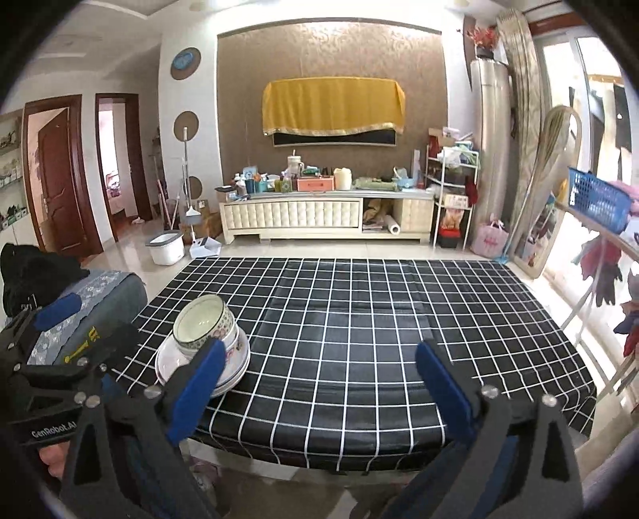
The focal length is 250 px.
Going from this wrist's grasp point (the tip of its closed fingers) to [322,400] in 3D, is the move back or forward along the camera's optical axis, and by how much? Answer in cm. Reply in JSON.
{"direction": "forward", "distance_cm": 20.4}

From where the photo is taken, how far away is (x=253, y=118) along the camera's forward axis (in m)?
1.689

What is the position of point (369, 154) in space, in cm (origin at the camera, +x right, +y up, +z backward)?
(39.1, 93.2, -178.1)

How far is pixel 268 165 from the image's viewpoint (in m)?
1.888

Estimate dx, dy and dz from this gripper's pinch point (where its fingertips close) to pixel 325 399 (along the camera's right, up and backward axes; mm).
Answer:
(7, -158, -206)

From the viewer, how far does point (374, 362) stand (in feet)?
1.303

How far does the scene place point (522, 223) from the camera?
1455 mm

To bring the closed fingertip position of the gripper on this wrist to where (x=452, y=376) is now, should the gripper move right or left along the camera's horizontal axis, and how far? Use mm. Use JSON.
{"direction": "right", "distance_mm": 55}

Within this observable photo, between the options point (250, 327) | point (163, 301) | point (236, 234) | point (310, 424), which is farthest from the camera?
point (236, 234)

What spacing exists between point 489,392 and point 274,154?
2080 millimetres

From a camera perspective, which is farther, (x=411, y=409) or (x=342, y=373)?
(x=342, y=373)

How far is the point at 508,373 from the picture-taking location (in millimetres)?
325

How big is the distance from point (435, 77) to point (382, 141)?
0.815 meters

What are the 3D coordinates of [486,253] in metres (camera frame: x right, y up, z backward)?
(1.276, 0.135, -1.569)

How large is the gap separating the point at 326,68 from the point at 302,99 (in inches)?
14.42

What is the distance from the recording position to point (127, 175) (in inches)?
103.17

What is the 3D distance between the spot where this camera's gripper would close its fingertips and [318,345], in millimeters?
326

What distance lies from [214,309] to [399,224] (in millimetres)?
1670

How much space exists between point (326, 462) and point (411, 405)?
152 millimetres

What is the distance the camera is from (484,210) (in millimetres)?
1546

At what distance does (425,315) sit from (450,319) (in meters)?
0.059

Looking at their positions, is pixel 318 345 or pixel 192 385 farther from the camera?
pixel 318 345

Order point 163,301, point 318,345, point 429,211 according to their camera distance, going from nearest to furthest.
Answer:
1. point 318,345
2. point 163,301
3. point 429,211

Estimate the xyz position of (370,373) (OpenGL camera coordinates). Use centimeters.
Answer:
(8.2, -17.1, -37.4)

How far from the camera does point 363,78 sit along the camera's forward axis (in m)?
1.432

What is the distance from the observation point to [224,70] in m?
1.458

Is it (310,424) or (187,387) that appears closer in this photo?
(187,387)
